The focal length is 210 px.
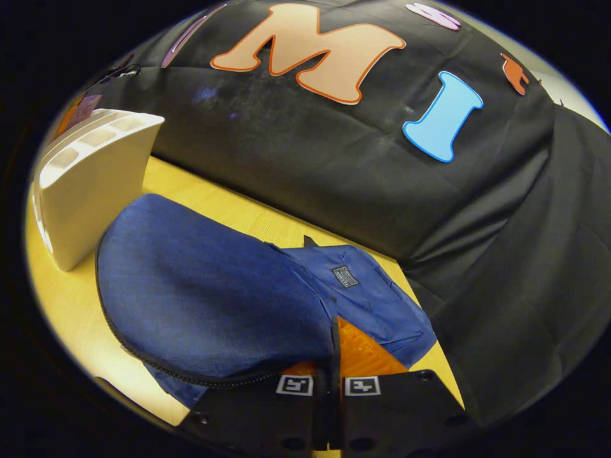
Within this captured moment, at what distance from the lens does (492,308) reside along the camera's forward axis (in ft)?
1.433

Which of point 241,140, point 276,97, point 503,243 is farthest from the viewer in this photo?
point 503,243

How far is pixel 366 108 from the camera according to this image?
0.346m

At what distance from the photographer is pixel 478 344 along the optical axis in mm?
417

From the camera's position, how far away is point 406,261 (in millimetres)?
554

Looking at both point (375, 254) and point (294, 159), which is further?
point (375, 254)

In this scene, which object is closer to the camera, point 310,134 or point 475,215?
point 310,134

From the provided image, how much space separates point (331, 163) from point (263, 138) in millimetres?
162

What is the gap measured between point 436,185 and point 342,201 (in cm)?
24.7

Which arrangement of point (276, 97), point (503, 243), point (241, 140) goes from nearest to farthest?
point (276, 97) < point (241, 140) < point (503, 243)

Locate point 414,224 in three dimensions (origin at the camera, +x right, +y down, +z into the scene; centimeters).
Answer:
(28.5, -1.6, 48.1)

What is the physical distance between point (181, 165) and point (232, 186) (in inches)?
6.57

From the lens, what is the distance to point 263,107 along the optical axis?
354 mm

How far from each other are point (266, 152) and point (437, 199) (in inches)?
17.17

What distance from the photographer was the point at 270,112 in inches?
14.21

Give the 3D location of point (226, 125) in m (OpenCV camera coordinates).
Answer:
(-0.183, -0.258, 0.376)

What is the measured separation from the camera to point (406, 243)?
516 millimetres

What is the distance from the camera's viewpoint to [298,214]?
1.618ft

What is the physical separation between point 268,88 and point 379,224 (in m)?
0.452

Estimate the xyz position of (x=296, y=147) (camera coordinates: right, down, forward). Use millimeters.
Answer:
(-24, -196, 402)

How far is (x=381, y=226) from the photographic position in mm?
490

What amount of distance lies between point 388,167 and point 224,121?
0.389 meters
